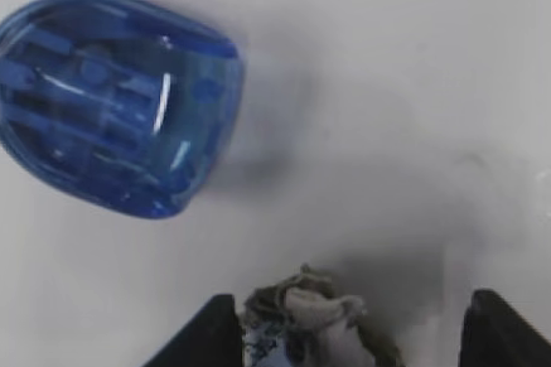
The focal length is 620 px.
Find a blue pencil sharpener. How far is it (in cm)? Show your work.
Location: (110, 104)
Edge pixels: (68, 193), (143, 0)
Apparent size = √((143 − 68)² + (193 − 0)²) = 207 px
Physical size ≈ 3.7 cm
Depth = focal length × physical size / apparent size = 620 × 3.7 / 207 = 11.1 cm
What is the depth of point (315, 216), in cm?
13.2
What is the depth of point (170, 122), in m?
0.113
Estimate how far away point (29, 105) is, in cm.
10.9
